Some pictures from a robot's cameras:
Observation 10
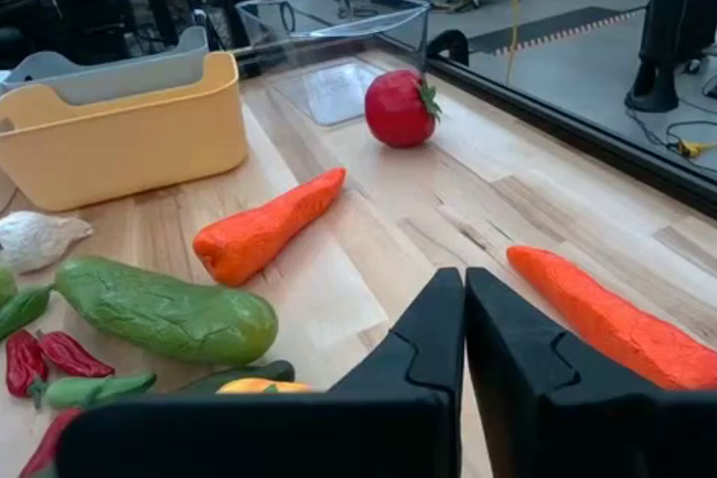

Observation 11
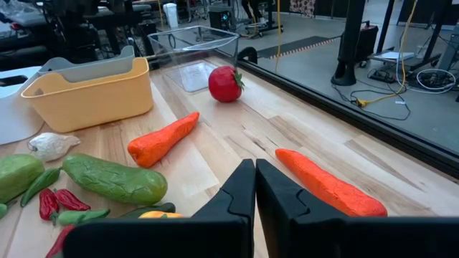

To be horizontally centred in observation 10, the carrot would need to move left.
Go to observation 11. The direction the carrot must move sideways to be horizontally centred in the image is right.
